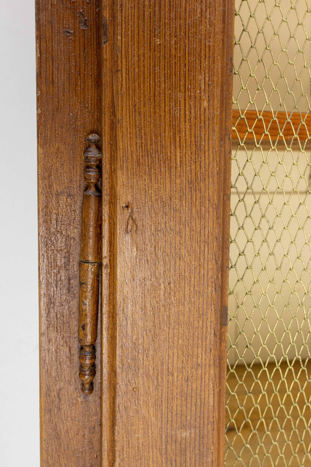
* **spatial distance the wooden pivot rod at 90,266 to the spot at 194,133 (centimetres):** 11.0
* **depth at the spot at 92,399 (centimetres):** 33.5
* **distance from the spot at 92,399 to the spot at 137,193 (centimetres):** 14.6
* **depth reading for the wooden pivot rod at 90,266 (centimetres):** 31.6
